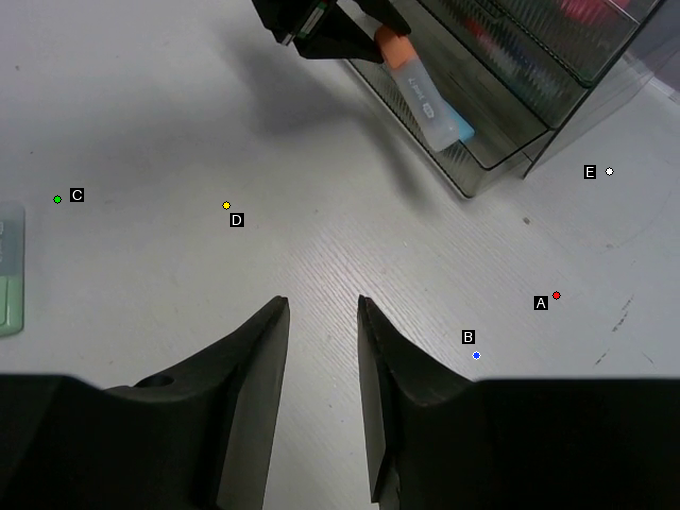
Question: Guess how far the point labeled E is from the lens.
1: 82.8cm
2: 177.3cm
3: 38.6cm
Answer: 3

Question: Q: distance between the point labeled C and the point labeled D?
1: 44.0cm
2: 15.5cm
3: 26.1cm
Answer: 2

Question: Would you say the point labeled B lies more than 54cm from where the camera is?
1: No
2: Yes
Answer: 1

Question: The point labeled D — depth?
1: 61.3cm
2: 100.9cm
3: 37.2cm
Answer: 3

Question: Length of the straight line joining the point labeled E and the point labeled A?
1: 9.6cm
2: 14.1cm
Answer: 2

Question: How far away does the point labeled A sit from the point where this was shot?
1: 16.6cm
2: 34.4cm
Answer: 2

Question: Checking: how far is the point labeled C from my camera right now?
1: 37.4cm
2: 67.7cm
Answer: 1

